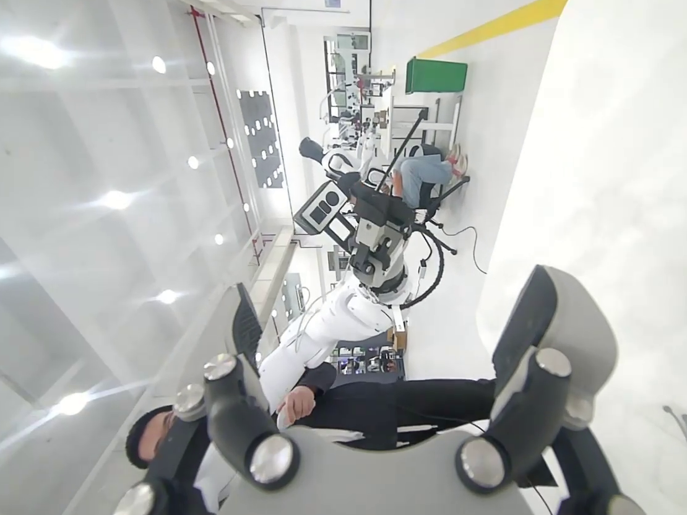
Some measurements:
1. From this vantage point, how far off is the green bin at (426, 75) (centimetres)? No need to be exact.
222
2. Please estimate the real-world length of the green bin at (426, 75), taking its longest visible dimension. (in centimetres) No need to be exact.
49
